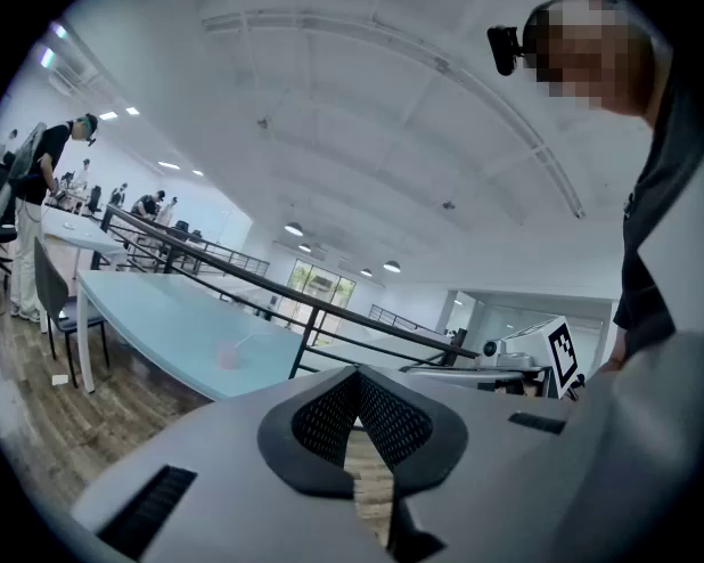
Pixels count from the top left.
The spot at (406, 143) appears at a camera distance of 2.37m.
The distance from the camera to the spot at (299, 204) is 5.45m.
The depth of the spot at (505, 189) is 2.18m.
The direct distance between the spot at (442, 293) and the spot at (406, 143) works out to 3.89m.
Along the optical axis, the spot at (442, 293) lies beyond the spot at (283, 356) by 3.73m.
The depth of the spot at (278, 258) is 7.70m.
Seen from the camera, the spot at (376, 146) lies at a depth of 2.67m.
Going straight from the spot at (299, 204) to the spot at (283, 356) covers 5.68m.
